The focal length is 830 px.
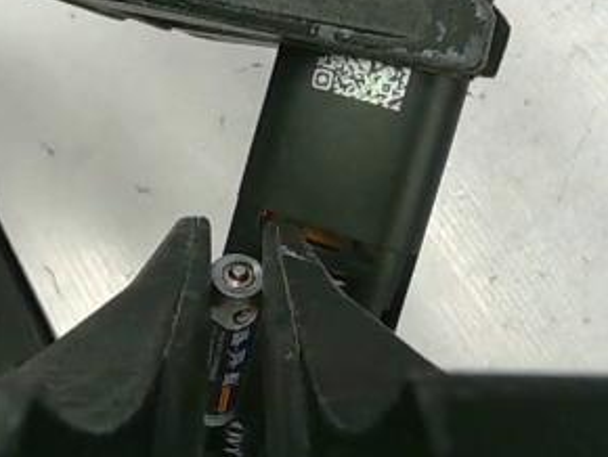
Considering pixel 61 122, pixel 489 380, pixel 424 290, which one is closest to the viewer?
pixel 489 380

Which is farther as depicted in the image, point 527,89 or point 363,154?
point 527,89

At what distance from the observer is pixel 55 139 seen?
0.39m

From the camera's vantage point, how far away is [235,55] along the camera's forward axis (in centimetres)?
38.9

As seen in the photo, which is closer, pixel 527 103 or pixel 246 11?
pixel 246 11

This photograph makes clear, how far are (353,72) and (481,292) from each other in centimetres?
20.7

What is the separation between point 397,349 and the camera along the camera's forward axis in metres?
0.09

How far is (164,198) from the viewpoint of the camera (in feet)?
1.24

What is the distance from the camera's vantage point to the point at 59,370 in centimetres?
8.2

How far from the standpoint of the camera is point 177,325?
0.10 meters

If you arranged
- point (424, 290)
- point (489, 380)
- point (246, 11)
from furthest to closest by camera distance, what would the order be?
point (424, 290), point (246, 11), point (489, 380)

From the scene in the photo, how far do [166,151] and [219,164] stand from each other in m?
0.03

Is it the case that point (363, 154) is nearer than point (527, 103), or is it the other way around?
point (363, 154)

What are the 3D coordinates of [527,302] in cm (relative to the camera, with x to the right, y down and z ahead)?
(9.1, 3.0, 34.9)

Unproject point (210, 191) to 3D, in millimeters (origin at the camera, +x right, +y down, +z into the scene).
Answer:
(-43, -17, 374)

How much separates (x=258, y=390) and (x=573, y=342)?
0.21 metres

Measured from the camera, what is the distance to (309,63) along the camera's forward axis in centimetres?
16.5

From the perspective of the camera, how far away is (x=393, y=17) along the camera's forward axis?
15.4cm

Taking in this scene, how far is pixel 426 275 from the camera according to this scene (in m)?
0.36

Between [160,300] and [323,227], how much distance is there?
67 mm

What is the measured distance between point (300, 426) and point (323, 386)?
0.033 feet

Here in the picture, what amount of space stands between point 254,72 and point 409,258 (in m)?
0.24

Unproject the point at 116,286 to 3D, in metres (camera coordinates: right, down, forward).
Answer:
(-0.084, 0.025, 0.369)
